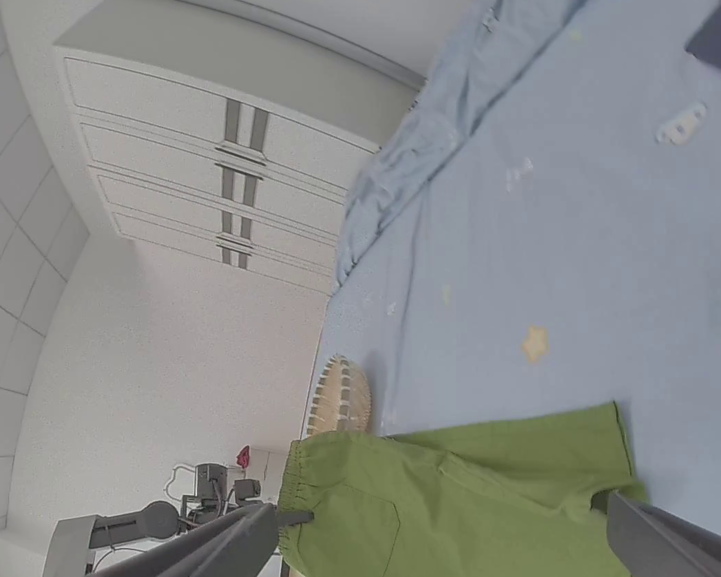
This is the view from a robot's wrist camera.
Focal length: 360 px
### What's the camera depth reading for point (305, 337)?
approximately 3.51m

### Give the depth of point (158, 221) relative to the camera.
approximately 2.28m

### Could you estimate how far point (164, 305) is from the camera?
approximately 3.47m

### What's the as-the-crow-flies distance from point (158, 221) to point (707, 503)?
approximately 2.71m

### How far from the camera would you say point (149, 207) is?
approximately 2.14m

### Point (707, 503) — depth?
approximately 0.12m

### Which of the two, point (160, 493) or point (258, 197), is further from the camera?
point (160, 493)

